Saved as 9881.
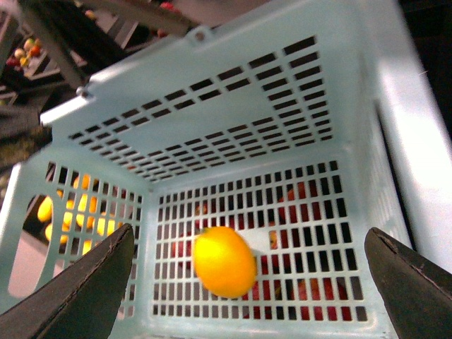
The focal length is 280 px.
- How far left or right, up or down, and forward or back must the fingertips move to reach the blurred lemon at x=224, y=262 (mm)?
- 11 millimetres left, 175 millimetres down and 147 millimetres forward
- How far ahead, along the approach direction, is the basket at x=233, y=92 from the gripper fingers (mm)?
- 192 millimetres
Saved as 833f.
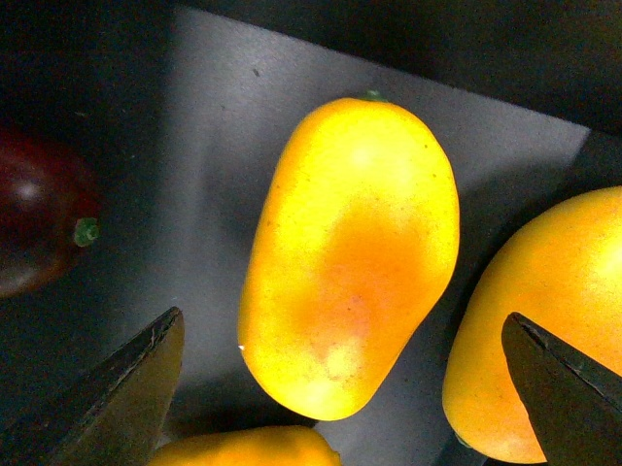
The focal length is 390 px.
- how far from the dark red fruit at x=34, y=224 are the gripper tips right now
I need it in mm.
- 91 millimetres
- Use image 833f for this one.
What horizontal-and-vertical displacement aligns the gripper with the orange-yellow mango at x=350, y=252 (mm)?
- 3 millimetres right and 12 millimetres up
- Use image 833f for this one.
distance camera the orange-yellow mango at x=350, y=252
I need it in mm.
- 107 millimetres
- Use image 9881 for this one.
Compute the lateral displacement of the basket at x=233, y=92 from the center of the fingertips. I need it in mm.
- 2 millimetres left
